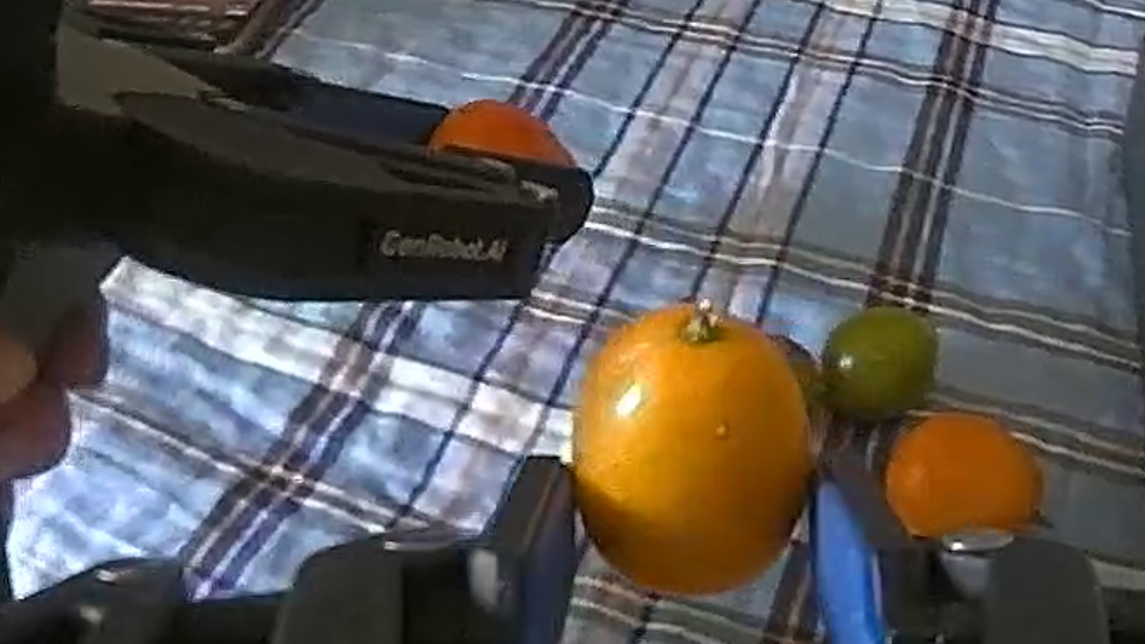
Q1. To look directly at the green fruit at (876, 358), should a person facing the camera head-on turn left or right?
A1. left

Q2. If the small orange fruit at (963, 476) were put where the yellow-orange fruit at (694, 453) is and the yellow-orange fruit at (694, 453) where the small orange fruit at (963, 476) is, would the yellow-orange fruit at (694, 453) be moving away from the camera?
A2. yes

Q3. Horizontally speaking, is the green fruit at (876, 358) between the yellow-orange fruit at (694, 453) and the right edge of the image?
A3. yes

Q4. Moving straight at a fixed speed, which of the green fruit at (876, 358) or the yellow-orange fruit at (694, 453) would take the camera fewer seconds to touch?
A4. the yellow-orange fruit

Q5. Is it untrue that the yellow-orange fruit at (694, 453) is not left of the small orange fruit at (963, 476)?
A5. yes

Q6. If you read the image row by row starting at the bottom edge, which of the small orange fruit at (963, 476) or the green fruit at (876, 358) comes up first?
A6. the small orange fruit

